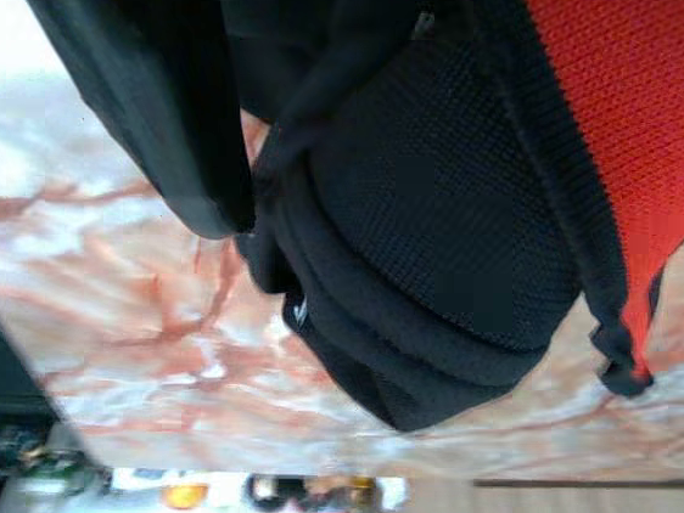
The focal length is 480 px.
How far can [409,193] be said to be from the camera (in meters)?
0.071

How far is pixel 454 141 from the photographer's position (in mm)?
66

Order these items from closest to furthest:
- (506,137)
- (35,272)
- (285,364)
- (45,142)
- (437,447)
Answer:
(506,137), (45,142), (35,272), (285,364), (437,447)

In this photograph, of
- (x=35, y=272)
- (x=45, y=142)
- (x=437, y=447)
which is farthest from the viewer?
(x=437, y=447)

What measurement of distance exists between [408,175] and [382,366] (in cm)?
3.4

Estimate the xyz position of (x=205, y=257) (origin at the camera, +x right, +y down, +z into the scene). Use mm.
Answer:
(-76, 0, 275)

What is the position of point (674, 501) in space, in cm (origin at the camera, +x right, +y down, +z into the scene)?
(65.5, 48.3, 92.8)

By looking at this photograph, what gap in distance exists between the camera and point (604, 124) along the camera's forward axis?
0.059m

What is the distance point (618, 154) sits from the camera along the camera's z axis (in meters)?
0.060

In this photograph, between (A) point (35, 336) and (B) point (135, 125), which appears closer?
(B) point (135, 125)

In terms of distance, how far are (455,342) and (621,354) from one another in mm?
53

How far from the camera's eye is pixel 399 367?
0.273 ft

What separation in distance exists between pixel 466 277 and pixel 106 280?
277mm

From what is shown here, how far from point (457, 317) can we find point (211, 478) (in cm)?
137.1

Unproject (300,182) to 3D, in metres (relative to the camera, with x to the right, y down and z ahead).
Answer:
(-0.007, -0.012, 0.081)

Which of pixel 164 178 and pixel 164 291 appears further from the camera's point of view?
pixel 164 291

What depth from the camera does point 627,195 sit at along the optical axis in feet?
0.203

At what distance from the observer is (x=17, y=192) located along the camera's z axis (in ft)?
0.783

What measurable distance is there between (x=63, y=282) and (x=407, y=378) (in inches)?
11.08

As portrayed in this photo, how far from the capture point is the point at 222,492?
52.49 inches

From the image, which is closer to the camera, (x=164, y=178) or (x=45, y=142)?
(x=164, y=178)

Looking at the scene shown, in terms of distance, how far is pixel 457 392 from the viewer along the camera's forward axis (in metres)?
0.084
